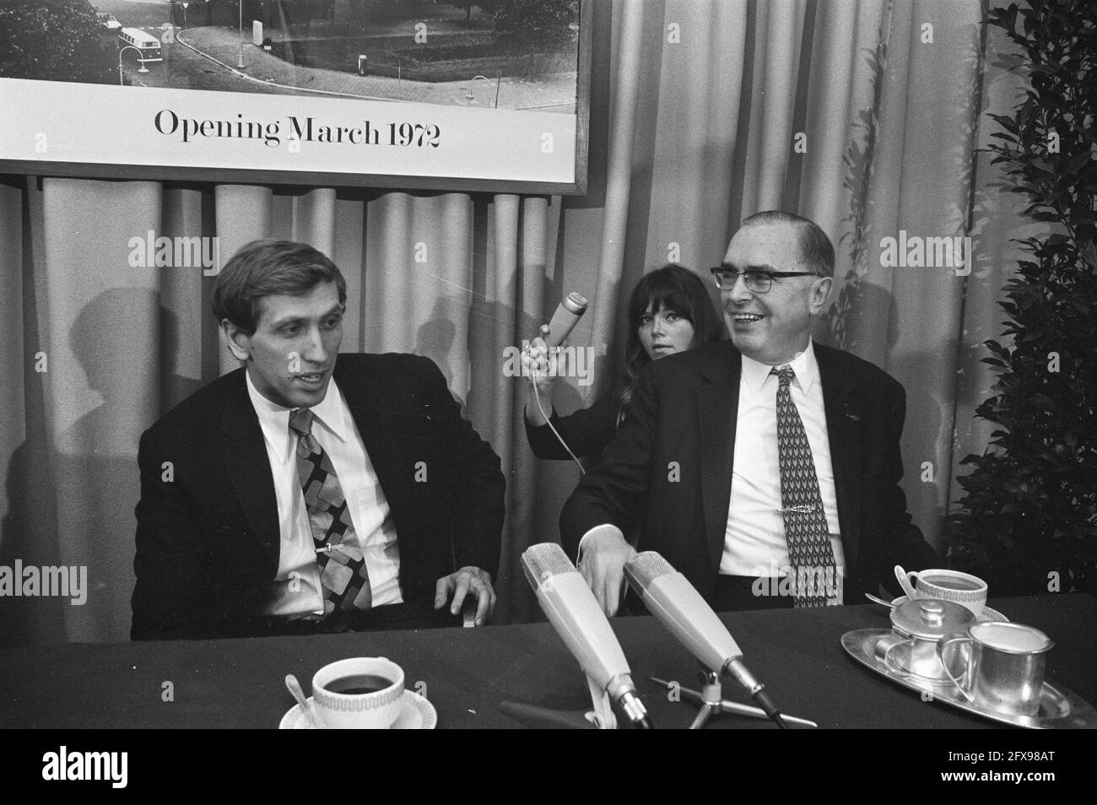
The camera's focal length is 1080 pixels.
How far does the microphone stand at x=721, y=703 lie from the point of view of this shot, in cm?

104.3 centimetres

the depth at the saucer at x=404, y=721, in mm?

1006 millimetres

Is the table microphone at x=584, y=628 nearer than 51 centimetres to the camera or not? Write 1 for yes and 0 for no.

0

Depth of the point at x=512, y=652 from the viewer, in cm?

114.5 centimetres

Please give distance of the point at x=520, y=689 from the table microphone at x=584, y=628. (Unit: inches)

5.4 inches

